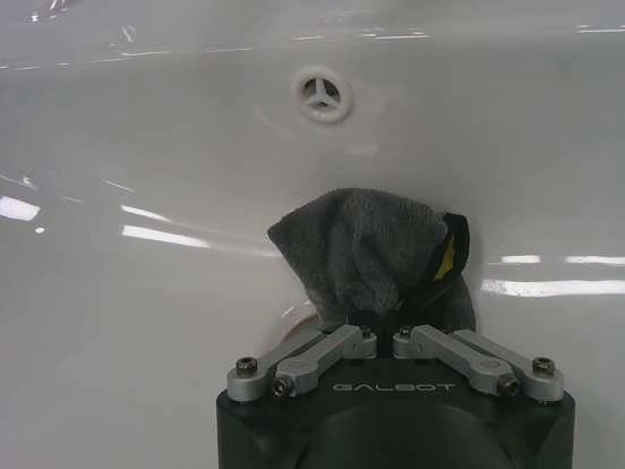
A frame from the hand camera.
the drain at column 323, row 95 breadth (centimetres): 2.7
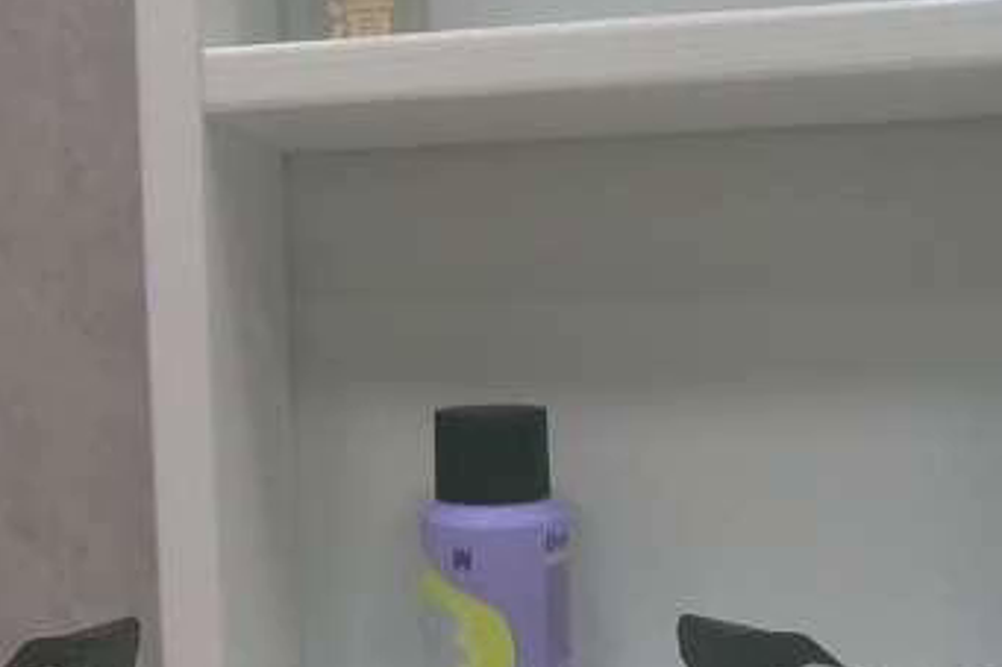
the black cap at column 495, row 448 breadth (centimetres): 3.3
